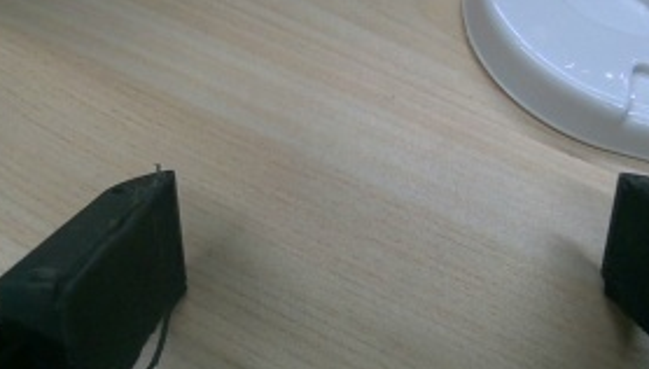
Q: How far away does the point at <309, 223> sit from the point where this was shot in m? Return JSON.
A: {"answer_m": 0.107}
Q: Check whether the distance from the camera to the point at <337, 332> exceeds 0.2 meters. Return JSON.
A: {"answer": false}
Q: Which is the far one, the point at <29, 12> or the point at <617, 127>? Return JSON.
A: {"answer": "point at <29, 12>"}
Q: the point at <500, 145> further than 0.3 meters from cam
Return JSON.
A: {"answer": false}
